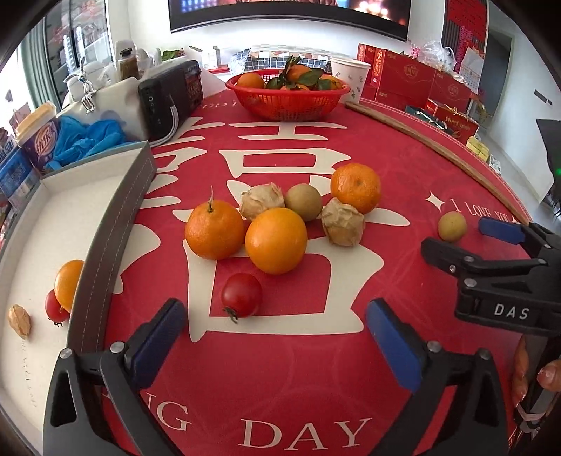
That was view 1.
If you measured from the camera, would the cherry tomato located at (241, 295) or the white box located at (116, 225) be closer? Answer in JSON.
{"value": "cherry tomato"}
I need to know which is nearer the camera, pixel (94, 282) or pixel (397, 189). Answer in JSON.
{"value": "pixel (94, 282)"}
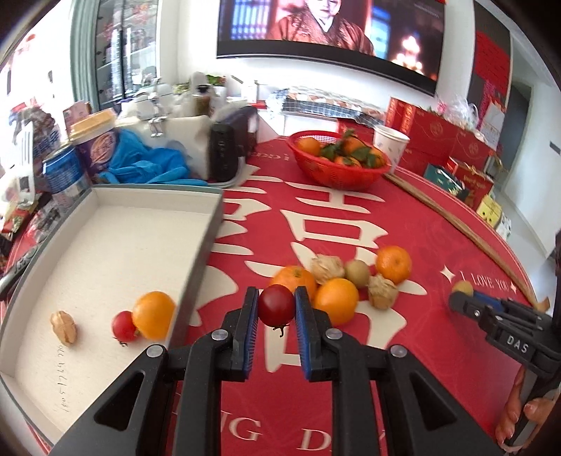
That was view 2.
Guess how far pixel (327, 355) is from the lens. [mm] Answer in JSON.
{"value_mm": 71}
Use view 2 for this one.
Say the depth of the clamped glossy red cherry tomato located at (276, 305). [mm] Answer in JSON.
{"value_mm": 106}
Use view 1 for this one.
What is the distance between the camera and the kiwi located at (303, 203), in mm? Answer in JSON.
{"value_mm": 131}
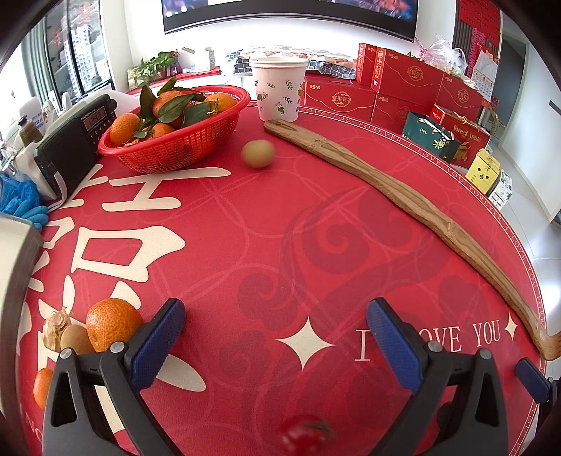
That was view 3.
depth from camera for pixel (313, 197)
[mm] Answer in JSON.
{"value_mm": 164}
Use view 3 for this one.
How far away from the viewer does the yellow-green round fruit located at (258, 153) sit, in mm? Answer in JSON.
{"value_mm": 168}
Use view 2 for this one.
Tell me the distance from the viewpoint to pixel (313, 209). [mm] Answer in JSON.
{"value_mm": 266}
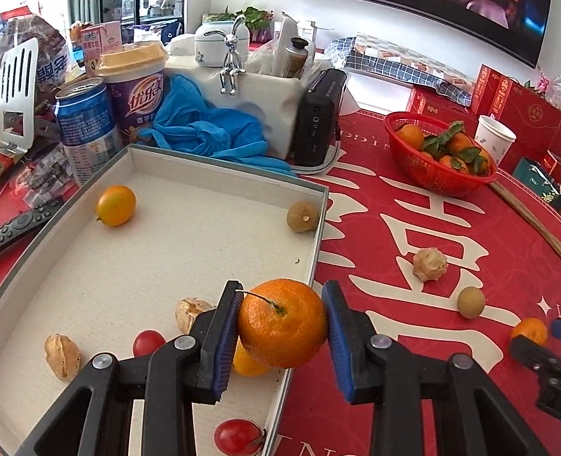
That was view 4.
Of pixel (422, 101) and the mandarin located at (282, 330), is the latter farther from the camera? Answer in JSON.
{"value": false}
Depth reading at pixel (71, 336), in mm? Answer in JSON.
{"value_mm": 145}
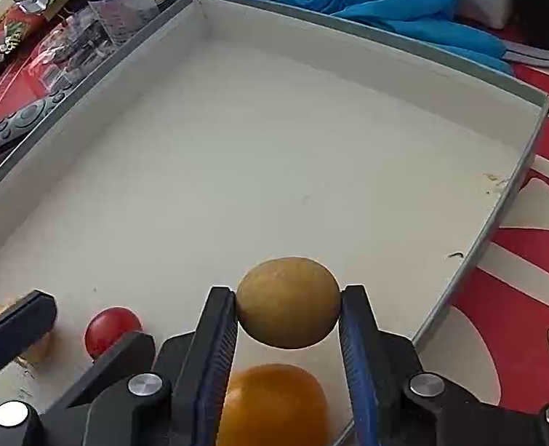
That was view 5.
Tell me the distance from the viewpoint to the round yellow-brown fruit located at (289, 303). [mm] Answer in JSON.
{"value_mm": 109}
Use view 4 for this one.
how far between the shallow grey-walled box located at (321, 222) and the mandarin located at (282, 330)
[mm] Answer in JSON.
{"value_mm": 123}
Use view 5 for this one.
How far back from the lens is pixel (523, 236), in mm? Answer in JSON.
{"value_mm": 149}
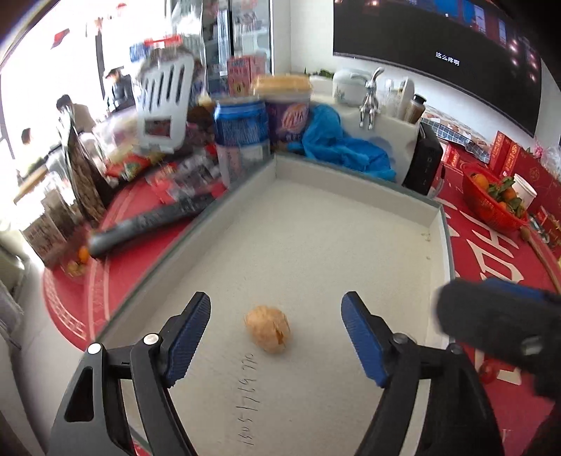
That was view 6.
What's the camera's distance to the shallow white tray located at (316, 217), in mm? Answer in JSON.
{"value_mm": 216}
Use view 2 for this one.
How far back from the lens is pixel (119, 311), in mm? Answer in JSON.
{"value_mm": 142}
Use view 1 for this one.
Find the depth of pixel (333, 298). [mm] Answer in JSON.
{"value_mm": 116}
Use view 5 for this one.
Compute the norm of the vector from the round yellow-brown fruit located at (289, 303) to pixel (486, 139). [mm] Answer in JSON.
{"value_mm": 113}
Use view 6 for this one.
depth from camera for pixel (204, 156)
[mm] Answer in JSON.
{"value_mm": 276}
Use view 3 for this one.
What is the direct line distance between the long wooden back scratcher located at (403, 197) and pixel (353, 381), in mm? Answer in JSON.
{"value_mm": 145}
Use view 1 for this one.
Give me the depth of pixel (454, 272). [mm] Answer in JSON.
{"value_mm": 93}
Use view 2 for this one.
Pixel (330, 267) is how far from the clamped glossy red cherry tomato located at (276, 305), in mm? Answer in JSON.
{"value_mm": 78}
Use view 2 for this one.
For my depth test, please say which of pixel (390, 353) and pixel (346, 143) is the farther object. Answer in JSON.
{"value": "pixel (346, 143)"}
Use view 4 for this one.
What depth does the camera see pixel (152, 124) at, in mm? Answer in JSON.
{"value_mm": 272}
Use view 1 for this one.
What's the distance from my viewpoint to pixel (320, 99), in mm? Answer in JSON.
{"value_mm": 208}
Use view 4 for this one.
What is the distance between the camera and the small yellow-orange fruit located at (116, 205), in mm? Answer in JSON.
{"value_mm": 204}
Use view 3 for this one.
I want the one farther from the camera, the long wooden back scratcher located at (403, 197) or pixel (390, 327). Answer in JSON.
{"value": "long wooden back scratcher located at (403, 197)"}
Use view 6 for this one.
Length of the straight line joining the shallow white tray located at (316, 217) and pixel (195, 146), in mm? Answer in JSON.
{"value_mm": 223}
